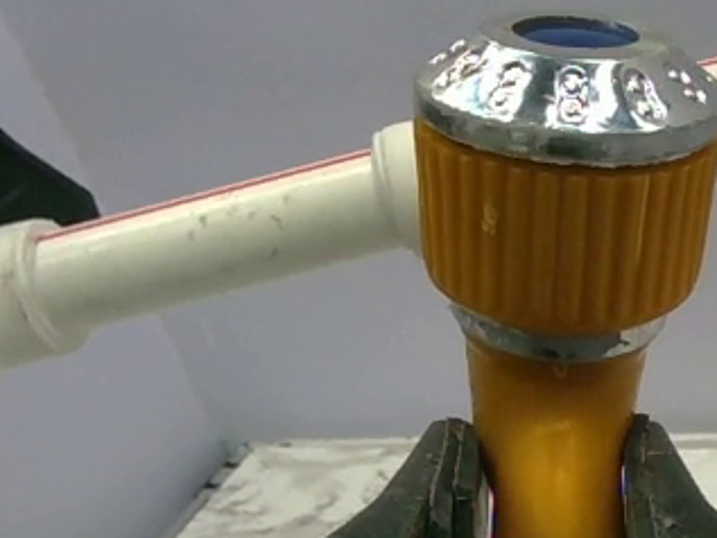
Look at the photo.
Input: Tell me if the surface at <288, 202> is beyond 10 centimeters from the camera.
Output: yes
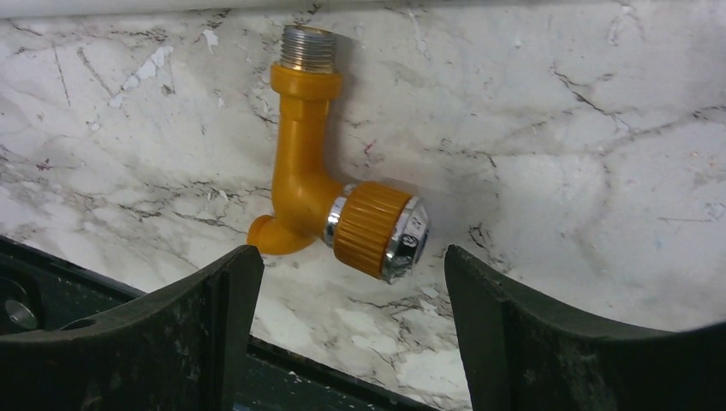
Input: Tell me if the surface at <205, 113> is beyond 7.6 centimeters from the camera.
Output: yes
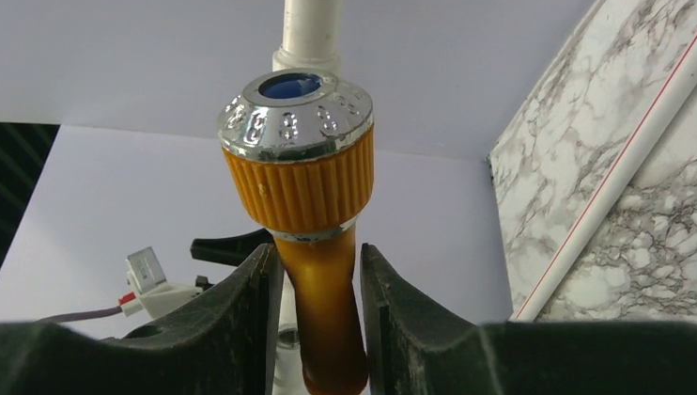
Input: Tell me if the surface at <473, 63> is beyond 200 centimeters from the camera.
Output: no
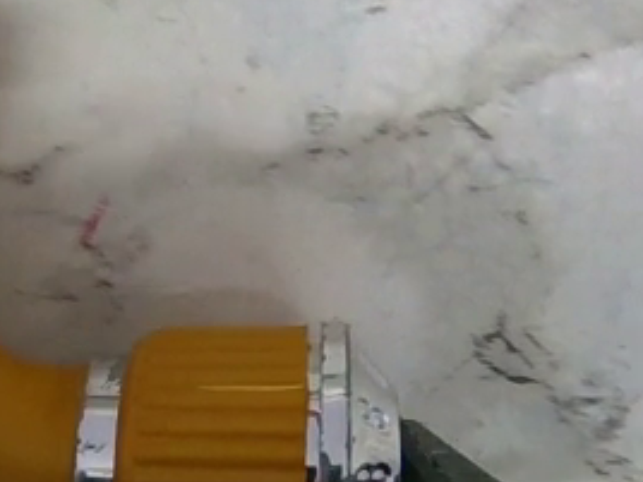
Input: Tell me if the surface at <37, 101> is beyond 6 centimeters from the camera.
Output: yes
